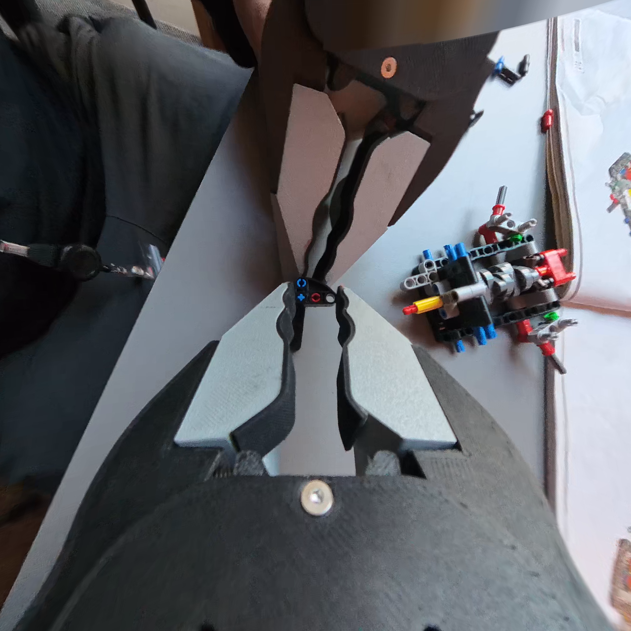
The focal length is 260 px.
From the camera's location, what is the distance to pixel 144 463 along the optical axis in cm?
5.9

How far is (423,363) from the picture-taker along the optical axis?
3.40 inches

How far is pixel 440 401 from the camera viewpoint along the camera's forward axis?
73 millimetres

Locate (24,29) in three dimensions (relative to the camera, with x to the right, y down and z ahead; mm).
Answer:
(-309, -304, 281)

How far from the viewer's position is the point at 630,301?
180mm

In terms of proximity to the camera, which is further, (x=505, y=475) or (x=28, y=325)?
(x=28, y=325)

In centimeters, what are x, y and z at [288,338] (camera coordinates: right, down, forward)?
(-1.1, 1.0, 11.3)

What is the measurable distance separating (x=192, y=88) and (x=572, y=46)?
36.1cm

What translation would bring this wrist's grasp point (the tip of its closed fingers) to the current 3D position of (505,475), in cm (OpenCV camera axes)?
(4.2, 4.9, -9.5)

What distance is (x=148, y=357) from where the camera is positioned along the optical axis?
0.16 meters

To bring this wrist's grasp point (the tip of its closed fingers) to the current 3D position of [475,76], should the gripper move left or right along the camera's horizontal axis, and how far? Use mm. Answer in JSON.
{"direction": "right", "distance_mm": 64}

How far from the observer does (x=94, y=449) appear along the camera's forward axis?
0.495 ft

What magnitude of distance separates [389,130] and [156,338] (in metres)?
0.17

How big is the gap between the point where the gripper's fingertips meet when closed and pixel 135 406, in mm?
125

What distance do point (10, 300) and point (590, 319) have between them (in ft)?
1.41

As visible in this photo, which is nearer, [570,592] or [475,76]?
[570,592]

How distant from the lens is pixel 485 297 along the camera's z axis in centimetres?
14.6

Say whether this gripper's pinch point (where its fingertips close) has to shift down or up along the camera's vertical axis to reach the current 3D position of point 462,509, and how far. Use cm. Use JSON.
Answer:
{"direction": "down", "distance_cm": 4.9}

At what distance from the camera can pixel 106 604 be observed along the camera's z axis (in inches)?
1.50

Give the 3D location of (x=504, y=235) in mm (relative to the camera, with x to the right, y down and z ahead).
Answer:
(131, -55, 183)

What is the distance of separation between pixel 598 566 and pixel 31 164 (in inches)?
18.47

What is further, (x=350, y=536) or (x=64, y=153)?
(x=64, y=153)

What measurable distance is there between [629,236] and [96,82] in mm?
496

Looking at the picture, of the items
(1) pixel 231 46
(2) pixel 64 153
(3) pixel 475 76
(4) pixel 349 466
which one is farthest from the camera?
(2) pixel 64 153

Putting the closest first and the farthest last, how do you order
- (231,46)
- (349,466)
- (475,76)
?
(475,76) → (349,466) → (231,46)

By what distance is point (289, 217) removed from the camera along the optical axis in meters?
0.13

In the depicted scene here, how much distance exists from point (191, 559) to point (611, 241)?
0.938 ft
